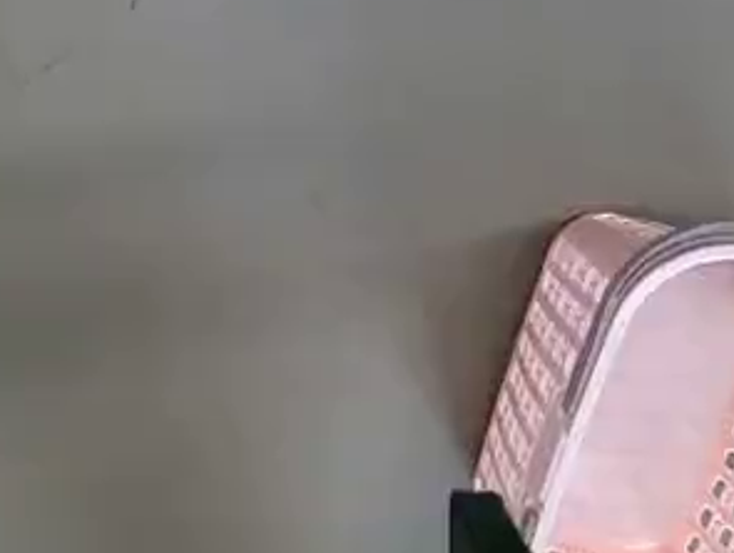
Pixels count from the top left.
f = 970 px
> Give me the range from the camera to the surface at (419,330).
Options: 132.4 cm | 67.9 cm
67.9 cm
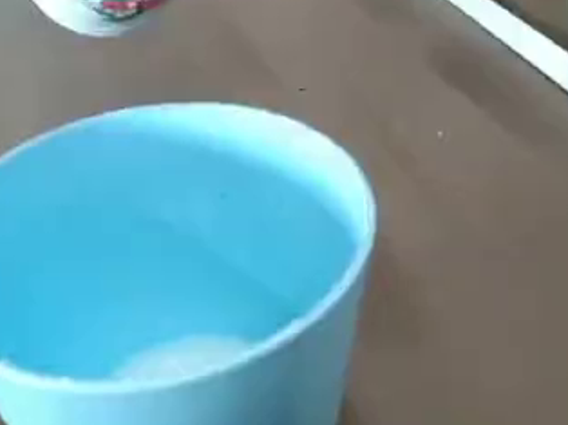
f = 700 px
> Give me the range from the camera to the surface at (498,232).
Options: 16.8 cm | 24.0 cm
24.0 cm
